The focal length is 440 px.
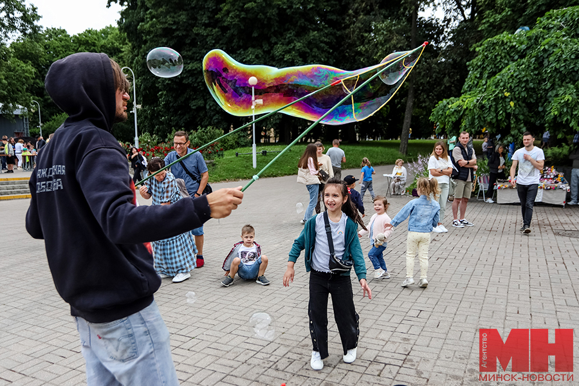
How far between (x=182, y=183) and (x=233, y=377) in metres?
3.37

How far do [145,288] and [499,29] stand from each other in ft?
67.3

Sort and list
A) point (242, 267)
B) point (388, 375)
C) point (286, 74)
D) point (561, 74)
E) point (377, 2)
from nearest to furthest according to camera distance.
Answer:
1. point (388, 375)
2. point (242, 267)
3. point (286, 74)
4. point (561, 74)
5. point (377, 2)

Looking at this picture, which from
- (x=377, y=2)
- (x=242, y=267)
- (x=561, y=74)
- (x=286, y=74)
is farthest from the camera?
(x=377, y=2)

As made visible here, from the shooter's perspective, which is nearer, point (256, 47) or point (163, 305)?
point (163, 305)

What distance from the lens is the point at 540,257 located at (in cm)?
712

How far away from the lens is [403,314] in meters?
4.76

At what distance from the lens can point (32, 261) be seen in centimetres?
734

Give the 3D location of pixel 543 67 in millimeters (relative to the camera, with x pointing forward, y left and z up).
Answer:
(12500, -7172, 3554)

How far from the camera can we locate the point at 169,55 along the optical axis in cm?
651

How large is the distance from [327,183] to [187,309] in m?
2.37

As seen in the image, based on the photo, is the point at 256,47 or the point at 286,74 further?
the point at 256,47

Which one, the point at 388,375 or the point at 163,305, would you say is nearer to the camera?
the point at 388,375

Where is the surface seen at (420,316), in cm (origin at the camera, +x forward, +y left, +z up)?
(471, -140, -131)

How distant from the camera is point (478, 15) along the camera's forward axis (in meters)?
23.3

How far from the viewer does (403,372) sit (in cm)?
353

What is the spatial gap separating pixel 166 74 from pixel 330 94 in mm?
2540

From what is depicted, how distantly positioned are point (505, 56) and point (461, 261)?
921cm

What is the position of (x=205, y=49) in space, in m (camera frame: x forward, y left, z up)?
(28.86, 5.48, 9.38)

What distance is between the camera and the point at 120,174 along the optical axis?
1656 mm

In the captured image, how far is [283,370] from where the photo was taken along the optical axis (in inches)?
142

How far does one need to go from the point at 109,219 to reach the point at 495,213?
11.7 metres

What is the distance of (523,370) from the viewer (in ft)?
11.7
